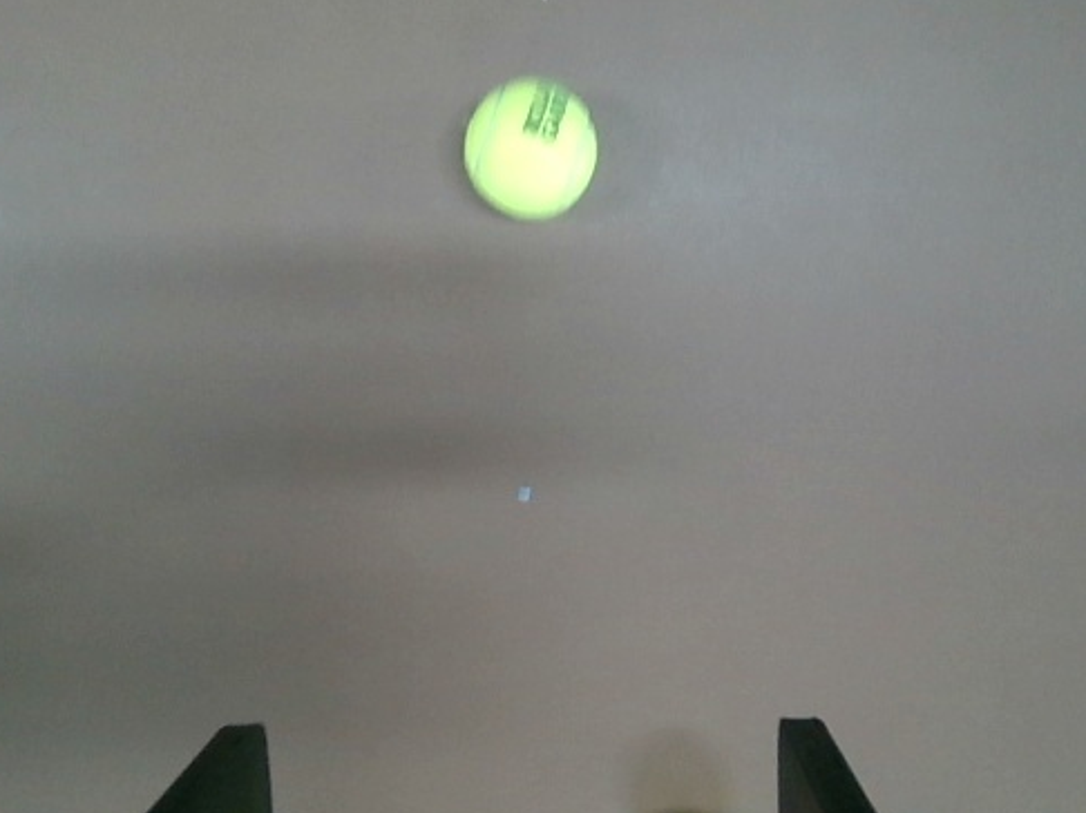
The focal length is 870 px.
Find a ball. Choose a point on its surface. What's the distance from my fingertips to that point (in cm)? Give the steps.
Where the fingertips would meet: at (524, 733), depth ≈ 16.4 cm
Ball: at (528, 152), depth ≈ 42.4 cm
Forward = object depth − fingertip depth = 42.4 − 16.4 = 26.0 cm
Right of the fingertips ≈ -1.5 cm
Down from the fingertips ≈ -19.0 cm
Straight-line distance = √(forward² + right² + down²) = √(26.0² + (-1.5)² + (-19.0)²) = 32.2 cm
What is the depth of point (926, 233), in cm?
49.7
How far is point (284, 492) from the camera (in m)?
0.52
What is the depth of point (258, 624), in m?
0.54
